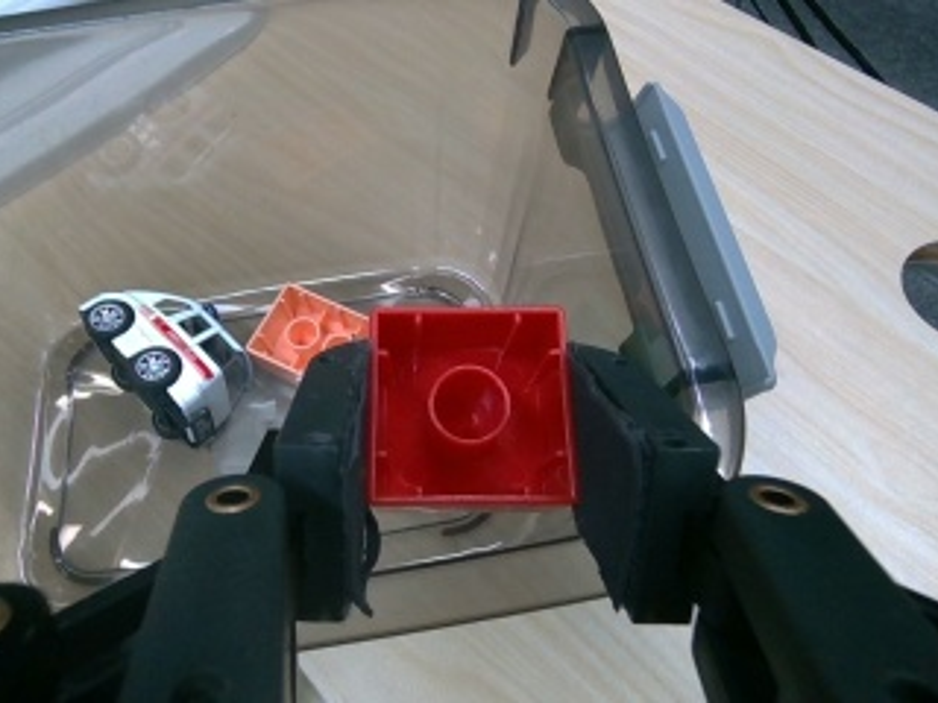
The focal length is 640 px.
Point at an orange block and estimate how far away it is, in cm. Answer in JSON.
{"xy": [306, 326], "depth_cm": 24.5}
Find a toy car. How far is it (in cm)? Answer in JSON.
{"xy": [165, 344], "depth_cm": 22.3}
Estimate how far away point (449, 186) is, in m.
0.299
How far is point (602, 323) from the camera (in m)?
0.158
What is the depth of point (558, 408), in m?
0.099
